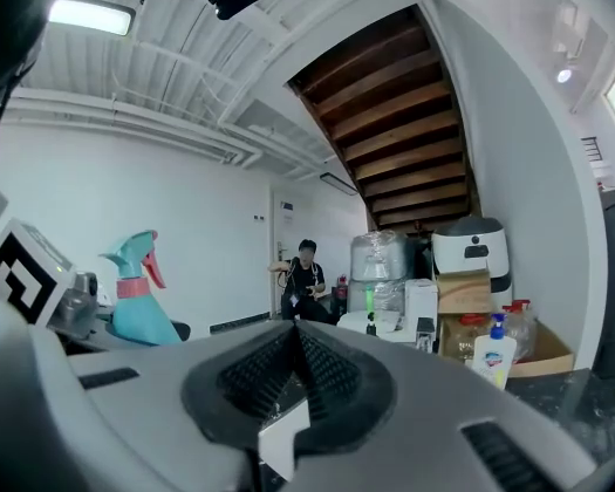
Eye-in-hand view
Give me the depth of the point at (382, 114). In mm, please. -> Looks like 1259mm.
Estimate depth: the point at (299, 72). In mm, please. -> Maybe 1215mm.
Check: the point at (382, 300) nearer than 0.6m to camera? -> No
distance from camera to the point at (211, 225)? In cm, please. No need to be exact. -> Close to 200cm.
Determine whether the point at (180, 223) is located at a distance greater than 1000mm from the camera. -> Yes
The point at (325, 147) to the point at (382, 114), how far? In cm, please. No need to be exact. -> I'd say 131cm.
